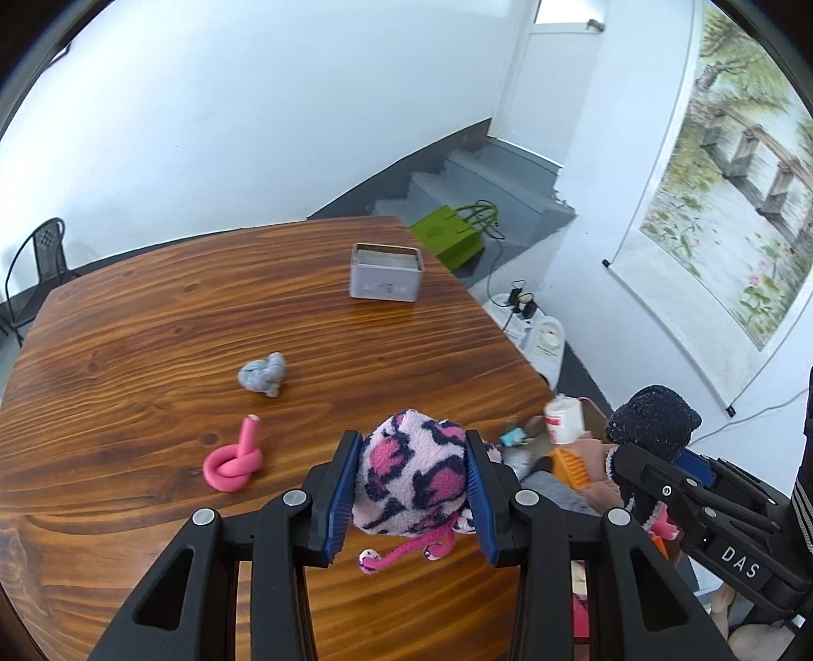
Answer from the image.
<question>After a 180-degree roll of the camera about its lens axis, is the grey rolled sock near (263, 375) pictured to the right or left of the pink leopard-print fleece pouch?</question>
<answer>right</answer>
<question>If the frame were rotated by one half-turn, where would the pink leopard-print fleece pouch sit relative to the knotted pink foam roller, left or right?</question>
<answer>left</answer>
<question>If both were identical tools, which would look smaller to this wrist camera, the pink leopard-print fleece pouch or the knotted pink foam roller?</question>
<answer>the knotted pink foam roller</answer>
<question>Which image half, right or left, should the arm drop a lid in so it shares a side with the knotted pink foam roller?</question>
<answer>left</answer>
<question>Would the grey rolled sock near (263, 375) survive a crop that discards the left half of the image?</question>
<answer>no</answer>
